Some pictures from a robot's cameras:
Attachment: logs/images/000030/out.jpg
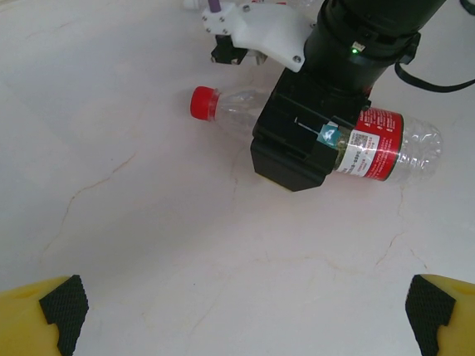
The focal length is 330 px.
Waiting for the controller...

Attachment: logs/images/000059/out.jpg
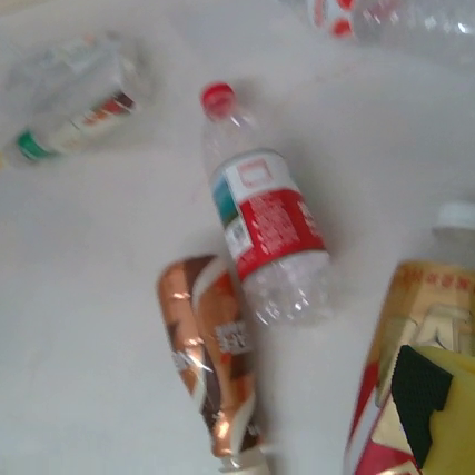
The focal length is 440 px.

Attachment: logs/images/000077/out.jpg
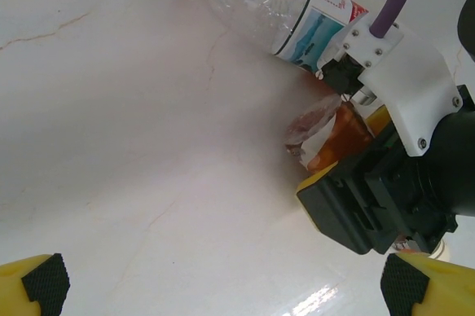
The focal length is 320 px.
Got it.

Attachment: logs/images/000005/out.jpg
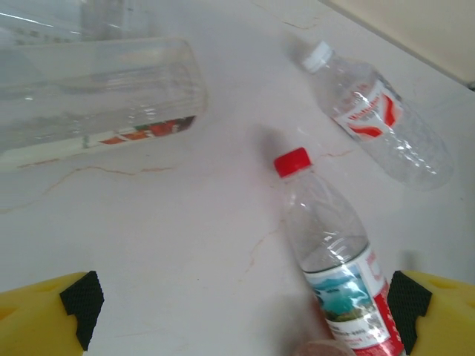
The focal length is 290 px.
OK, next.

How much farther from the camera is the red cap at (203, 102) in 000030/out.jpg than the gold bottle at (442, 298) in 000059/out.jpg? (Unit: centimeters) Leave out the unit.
7.3

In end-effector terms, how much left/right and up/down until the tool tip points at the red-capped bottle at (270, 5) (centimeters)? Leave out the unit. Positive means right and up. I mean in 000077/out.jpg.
[+3.8, +6.7]

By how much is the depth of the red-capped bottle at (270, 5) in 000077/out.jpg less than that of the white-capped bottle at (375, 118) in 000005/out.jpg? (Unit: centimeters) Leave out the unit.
6.4

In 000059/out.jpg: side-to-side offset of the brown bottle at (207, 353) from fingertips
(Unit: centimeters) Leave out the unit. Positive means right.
+1.4

